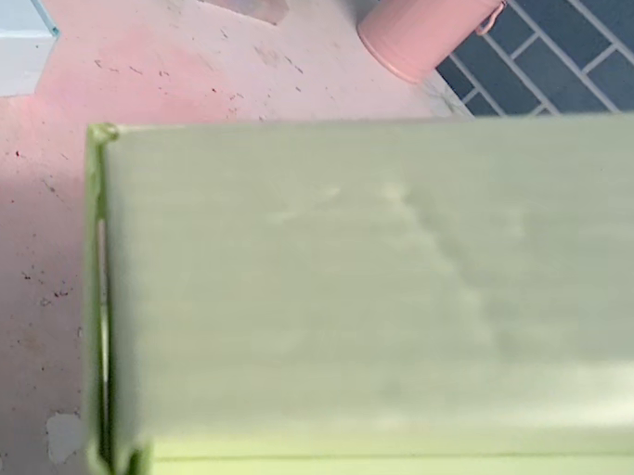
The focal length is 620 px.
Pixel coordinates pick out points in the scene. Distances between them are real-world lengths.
Euclidean the point at (152, 56)–the point at (121, 31): 3.0cm
depth order the point at (367, 104) vs the point at (121, 31) - farther: the point at (367, 104)
range to the point at (484, 5): 69.1cm
